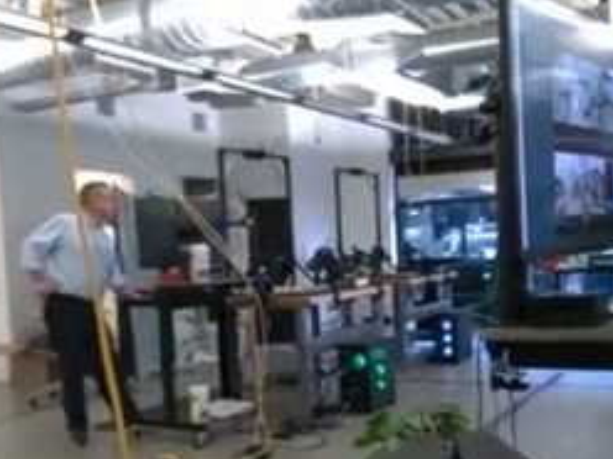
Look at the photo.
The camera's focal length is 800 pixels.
Input: What's the distance to the spot at x=503, y=238 from the camera position (centimeters)?
Output: 130 cm
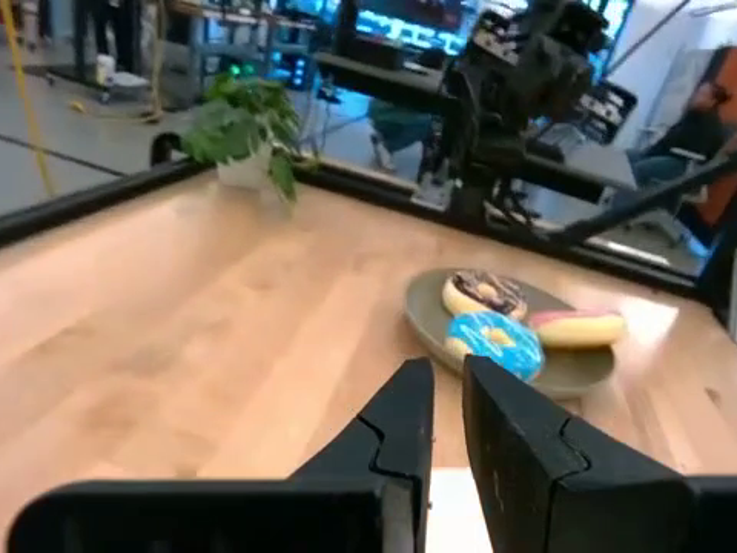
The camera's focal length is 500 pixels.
Input: What's the distance to the spot at x=26, y=261 from the camera position (centimeters)?
Output: 43 cm
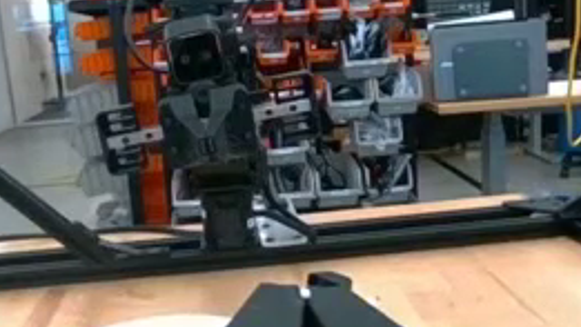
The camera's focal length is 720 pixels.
Input: What's the distance to the spot at x=381, y=125 from the camera position (centimeters)?
Output: 220 cm
